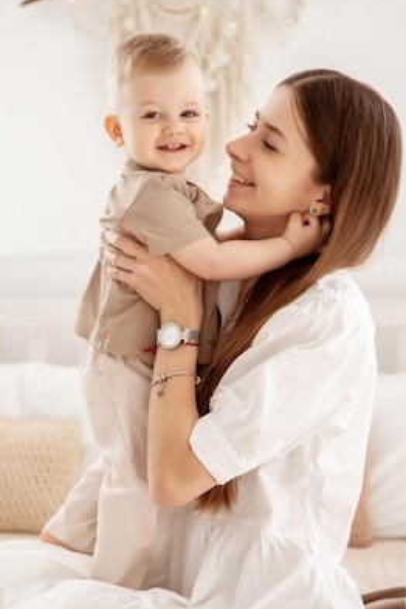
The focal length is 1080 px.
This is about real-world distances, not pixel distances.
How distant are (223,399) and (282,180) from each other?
1.19 feet

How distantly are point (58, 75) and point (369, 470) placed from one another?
4.66ft

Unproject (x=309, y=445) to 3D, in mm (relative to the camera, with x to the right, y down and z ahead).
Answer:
(153, 203, 1560)

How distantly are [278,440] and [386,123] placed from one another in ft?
1.66

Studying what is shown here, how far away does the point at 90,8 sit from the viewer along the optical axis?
9.95 feet

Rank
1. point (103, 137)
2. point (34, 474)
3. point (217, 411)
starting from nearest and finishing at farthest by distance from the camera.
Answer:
point (217, 411) < point (34, 474) < point (103, 137)

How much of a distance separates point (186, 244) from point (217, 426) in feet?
0.96

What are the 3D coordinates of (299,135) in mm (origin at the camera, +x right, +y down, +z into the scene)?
(147, -256, 1644)

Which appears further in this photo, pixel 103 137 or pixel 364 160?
pixel 103 137

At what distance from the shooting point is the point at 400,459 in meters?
2.53

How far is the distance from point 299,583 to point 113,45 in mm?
1842

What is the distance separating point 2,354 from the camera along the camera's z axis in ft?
10.2

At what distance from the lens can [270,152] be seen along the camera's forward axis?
1.66 m

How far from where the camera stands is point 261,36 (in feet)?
9.70

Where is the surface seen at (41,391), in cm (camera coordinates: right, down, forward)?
(-42, 22, 276)

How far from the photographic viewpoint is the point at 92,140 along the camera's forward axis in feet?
10.1

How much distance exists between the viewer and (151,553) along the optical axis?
165 centimetres

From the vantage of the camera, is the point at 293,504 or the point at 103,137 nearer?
the point at 293,504

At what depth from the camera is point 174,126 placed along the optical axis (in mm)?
1713

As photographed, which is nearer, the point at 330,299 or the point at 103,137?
the point at 330,299

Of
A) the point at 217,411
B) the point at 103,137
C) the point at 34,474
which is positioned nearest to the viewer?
the point at 217,411

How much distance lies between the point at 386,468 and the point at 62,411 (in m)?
0.81

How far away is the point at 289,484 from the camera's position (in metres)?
1.57
